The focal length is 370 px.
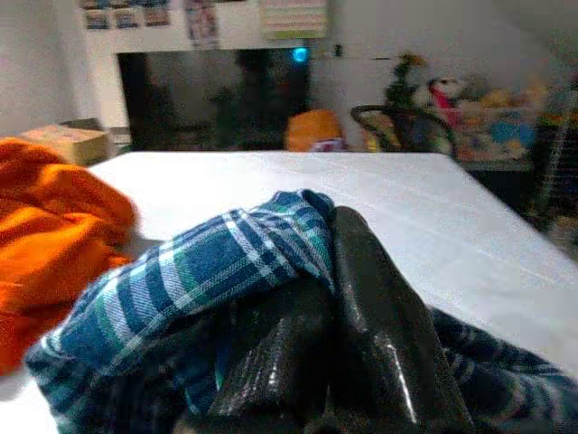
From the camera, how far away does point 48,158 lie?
14.53 inches

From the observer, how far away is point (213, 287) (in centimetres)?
6.5

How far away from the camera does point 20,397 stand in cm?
22.6

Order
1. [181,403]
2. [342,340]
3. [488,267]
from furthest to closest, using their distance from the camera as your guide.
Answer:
[488,267] → [181,403] → [342,340]

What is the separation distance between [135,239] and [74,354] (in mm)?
388

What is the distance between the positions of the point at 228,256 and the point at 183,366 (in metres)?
0.033

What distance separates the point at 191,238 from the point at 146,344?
0.070 ft

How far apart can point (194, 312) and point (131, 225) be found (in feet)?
1.257

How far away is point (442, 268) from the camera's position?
0.372 m

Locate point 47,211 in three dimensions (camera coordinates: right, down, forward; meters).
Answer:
(-0.228, -0.001, 0.341)

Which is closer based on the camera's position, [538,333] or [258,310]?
[258,310]

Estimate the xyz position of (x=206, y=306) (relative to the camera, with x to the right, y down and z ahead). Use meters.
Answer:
(-0.015, 0.017, 0.066)

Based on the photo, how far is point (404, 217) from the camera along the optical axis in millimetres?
500

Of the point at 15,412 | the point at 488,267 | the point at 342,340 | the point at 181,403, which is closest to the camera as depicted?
the point at 342,340

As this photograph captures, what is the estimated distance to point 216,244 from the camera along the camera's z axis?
2.69 inches

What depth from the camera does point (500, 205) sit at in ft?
1.770

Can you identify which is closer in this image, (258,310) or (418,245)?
(258,310)

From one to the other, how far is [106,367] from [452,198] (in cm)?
58.0

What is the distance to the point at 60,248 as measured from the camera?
29.0 cm

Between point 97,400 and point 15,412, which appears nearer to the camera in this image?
point 97,400

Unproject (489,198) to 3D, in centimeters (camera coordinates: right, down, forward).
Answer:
(31.5, -2.2, 56.9)

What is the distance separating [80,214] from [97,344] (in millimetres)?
320

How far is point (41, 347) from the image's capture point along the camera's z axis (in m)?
0.075
